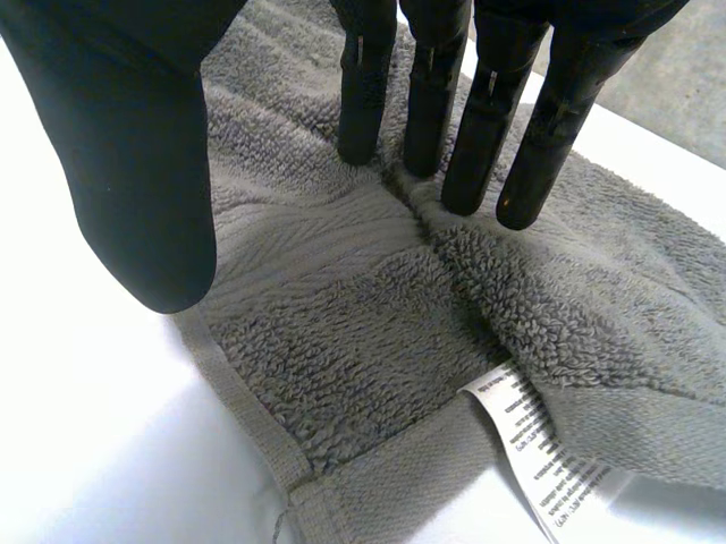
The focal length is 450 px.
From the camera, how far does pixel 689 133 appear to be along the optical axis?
590 millimetres

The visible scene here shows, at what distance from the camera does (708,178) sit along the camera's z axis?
54.5 centimetres

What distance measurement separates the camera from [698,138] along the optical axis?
0.586m

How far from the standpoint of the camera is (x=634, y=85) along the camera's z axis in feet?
2.021

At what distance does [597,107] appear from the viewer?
63.8 cm

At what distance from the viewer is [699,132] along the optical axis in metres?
0.583

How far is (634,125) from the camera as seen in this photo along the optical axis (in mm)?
618

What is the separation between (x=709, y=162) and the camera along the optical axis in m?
0.580

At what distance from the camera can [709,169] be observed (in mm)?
562
